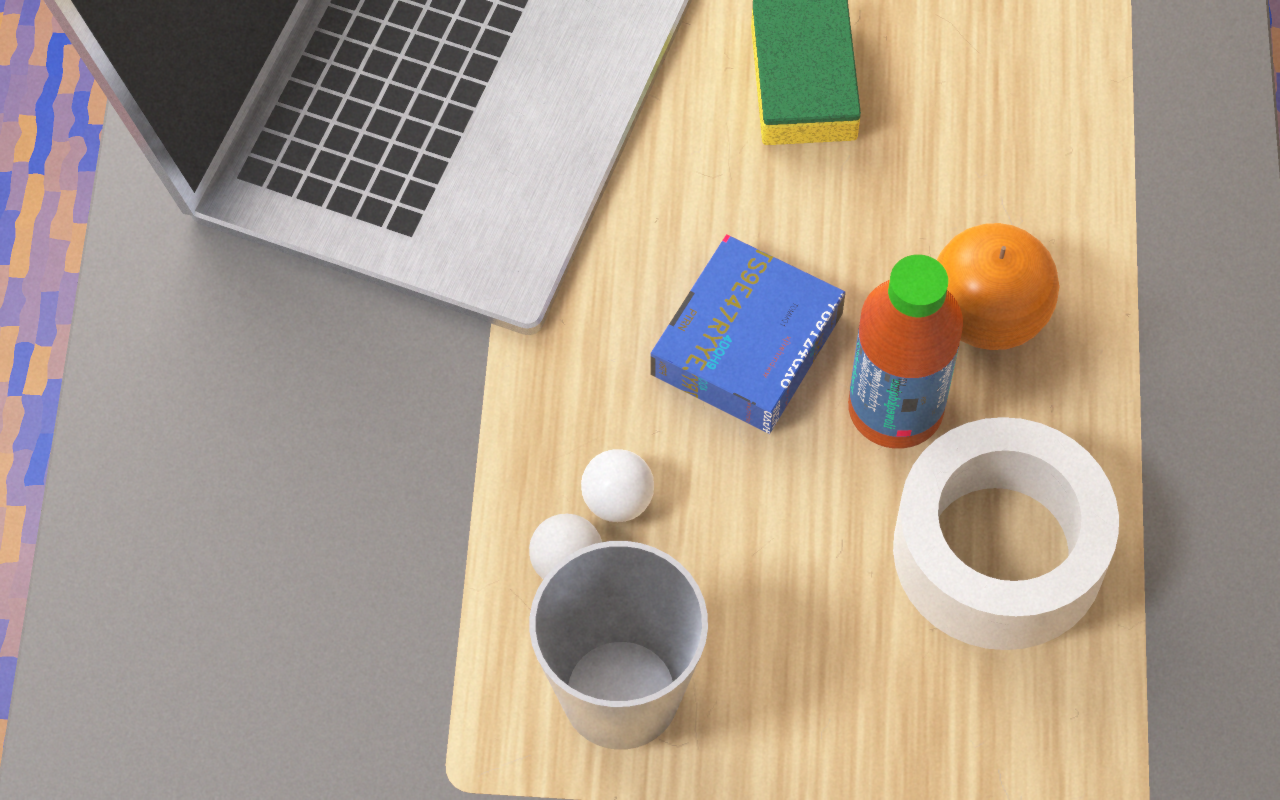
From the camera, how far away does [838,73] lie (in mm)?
1546

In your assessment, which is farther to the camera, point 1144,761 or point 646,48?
point 646,48

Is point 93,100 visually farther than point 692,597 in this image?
Yes

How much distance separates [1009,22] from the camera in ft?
5.239

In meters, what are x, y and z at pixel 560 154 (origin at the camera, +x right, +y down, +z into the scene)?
(-0.047, -0.144, 1.542)

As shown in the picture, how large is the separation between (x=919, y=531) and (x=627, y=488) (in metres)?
0.158

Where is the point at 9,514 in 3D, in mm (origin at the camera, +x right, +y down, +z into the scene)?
(-535, 97, 2233)

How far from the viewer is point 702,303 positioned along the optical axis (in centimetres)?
147.8

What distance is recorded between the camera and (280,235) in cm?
151.8

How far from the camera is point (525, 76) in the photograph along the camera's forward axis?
156.6 centimetres

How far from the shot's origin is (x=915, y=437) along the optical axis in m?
1.458

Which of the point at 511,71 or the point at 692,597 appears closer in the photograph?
the point at 692,597

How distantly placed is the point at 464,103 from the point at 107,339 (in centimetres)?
25.1

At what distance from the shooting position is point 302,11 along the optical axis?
158.8 centimetres

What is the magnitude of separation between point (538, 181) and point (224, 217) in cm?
18.3

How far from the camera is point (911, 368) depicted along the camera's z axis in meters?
1.381

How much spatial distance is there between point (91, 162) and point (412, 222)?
95.2cm

